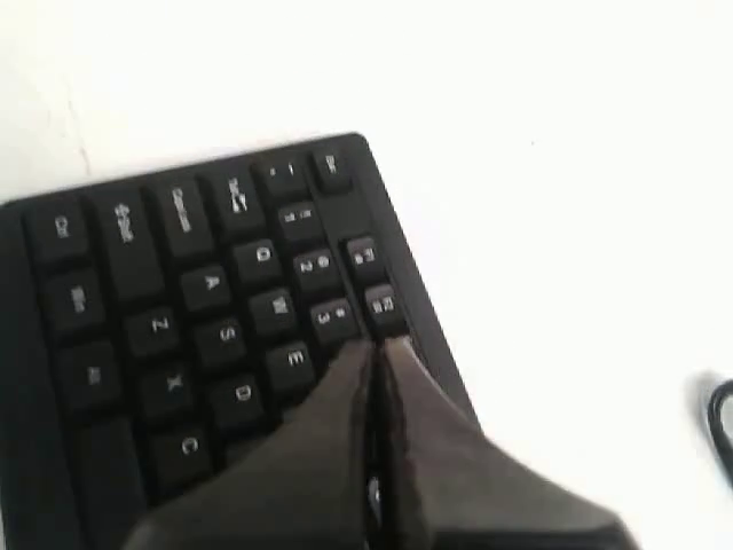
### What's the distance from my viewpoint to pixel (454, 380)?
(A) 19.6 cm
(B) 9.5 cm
A

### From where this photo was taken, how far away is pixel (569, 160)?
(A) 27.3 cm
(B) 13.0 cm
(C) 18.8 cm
A

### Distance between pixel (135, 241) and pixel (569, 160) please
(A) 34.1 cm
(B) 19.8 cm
B

